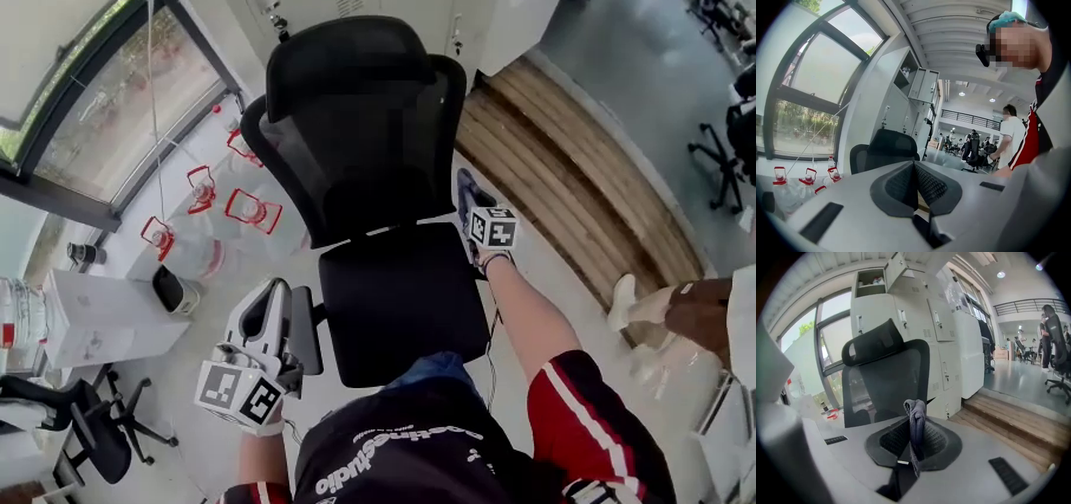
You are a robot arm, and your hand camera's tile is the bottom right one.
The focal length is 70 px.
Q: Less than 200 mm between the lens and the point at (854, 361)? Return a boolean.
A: False
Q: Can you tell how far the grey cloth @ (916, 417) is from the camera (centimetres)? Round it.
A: 9 cm.
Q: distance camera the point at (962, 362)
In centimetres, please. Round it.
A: 73 cm.
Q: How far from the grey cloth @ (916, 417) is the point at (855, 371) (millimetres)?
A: 441 mm.
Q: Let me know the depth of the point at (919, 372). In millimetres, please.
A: 281 mm.
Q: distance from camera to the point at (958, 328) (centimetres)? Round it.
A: 65 cm.
